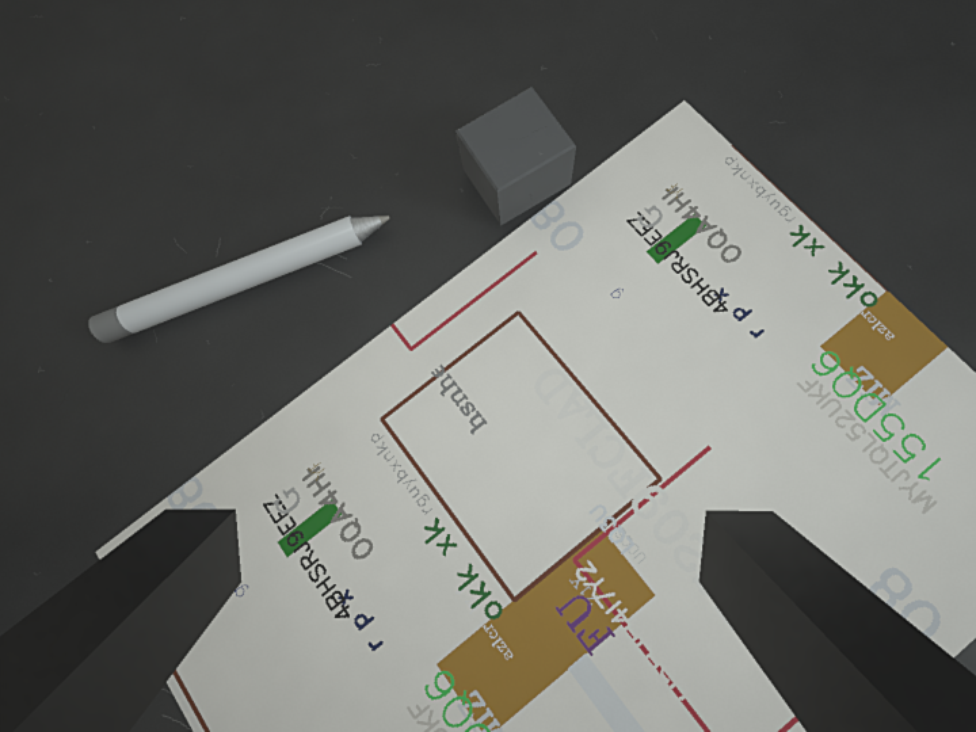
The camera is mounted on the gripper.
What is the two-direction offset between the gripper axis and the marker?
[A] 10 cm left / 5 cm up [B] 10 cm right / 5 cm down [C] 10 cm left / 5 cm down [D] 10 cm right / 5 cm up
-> A
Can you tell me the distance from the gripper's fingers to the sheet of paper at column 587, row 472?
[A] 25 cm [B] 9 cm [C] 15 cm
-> B
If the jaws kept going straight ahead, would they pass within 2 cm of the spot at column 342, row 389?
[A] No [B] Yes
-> A
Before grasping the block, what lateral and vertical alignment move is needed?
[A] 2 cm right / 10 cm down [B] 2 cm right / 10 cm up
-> B
